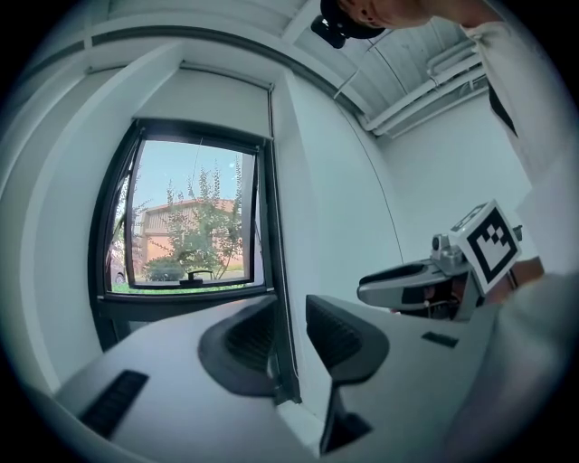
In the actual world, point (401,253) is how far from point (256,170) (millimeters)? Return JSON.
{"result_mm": 1142}
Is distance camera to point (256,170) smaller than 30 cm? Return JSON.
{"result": false}
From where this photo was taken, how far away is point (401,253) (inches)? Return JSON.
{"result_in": 33.1}
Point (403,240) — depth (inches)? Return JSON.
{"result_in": 36.9}
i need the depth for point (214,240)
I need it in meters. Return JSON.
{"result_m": 0.657}
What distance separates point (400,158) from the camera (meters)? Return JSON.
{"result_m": 1.256}
